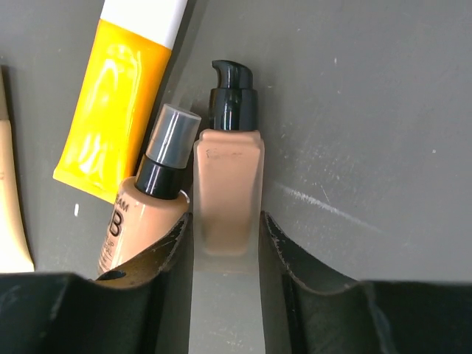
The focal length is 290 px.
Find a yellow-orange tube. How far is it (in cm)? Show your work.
Location: (128, 62)
Edges: (83, 81), (153, 103)
Apparent size = sqrt((153 - 83)^2 + (103 - 81)^2) = 73 px
Physical size ≈ 3.5 cm
Depth = focal length * physical size / apparent size = 290 * 3.5 / 73 = 13.9 cm
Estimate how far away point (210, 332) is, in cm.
18.9
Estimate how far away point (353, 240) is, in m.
0.167
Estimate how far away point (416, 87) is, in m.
0.145
